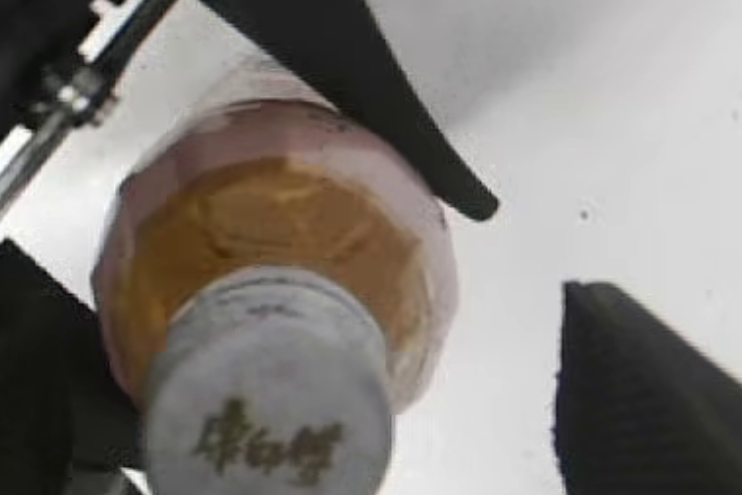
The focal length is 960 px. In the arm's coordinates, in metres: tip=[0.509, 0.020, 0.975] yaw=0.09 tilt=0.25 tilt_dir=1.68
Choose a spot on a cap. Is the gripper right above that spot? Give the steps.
Cap: at (267, 441)
Going straight down, the gripper lands at: (318, 361)
Gap right in the image ≈ -0.006 m
Gap up in the image ≈ -0.004 m
Image right, in the arm's axes = (cos(yaw), sin(yaw)) = (cos(0.09), sin(0.09)) = (0.996, 0.090)
Image up, in the arm's axes = (-sin(yaw), cos(yaw)) = (-0.090, 0.996)
Move = gap right × image right + gap up × image up = -0.006 × (0.996, 0.090) + (-0.004) × (-0.090, 0.996) = (-0.006, -0.005) m
Target = tip + move = (0.509, 0.020) + (-0.006, -0.005) = (0.503, 0.015) m
Length of the move = √((-0.006)² + (-0.005)²) = 0.008 m
Lined up (within 0.02 m)? 0.008 < 0.02, so yes
